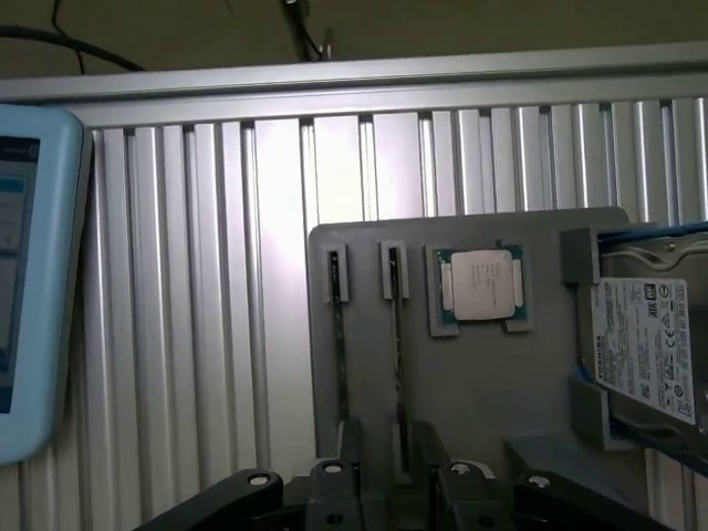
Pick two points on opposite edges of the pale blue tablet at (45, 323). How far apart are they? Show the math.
True size ≈ 20.2 cm
Edges: (45, 107), (45, 446)
Apparent size = 446 - 107 = 339 px
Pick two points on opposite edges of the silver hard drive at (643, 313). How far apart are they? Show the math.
True size ≈ 10.8 cm
Edges: (643, 232), (643, 444)
Apparent size = 444 - 232 = 212 px
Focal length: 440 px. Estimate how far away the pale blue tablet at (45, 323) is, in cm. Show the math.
Depth = focal length × true size / apparent size = 440 × 20.2 / 339 = 26.2 cm
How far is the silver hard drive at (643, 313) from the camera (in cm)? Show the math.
Depth = focal length × true size / apparent size = 440 × 10.8 / 212 = 22.4 cm
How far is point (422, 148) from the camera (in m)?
0.29
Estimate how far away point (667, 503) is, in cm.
28.2
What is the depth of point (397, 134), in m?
0.29
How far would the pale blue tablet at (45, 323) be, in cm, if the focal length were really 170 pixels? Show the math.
Depth = focal length × true size / apparent size = 170 × 20.2 / 339 = 10.1 cm
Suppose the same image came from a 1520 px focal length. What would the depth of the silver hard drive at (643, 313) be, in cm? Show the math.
Depth = focal length × true size / apparent size = 1520 × 10.8 / 212 = 77.4 cm
